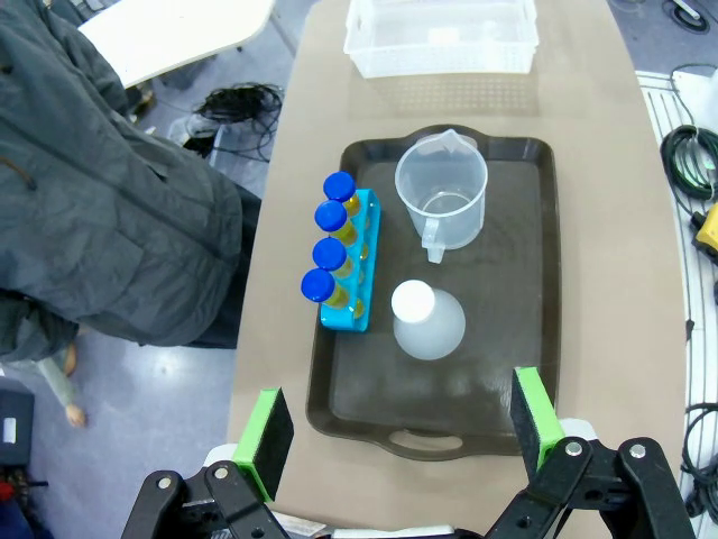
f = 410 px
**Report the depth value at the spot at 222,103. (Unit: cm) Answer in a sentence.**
The z-distance from the camera to the spot at 222,103 is 180.1 centimetres.

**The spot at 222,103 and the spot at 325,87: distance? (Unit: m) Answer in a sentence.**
In the real scene, the spot at 222,103 and the spot at 325,87 are separated by 1.418 metres, point to point.

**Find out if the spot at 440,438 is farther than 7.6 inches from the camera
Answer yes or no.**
yes

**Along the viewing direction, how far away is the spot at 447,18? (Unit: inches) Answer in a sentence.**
The distance between the lens and the spot at 447,18 is 23.8 inches.

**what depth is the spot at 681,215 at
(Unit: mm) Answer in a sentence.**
The camera sees the spot at 681,215 at a depth of 534 millimetres.

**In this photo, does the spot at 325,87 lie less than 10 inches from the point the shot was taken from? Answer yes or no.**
no

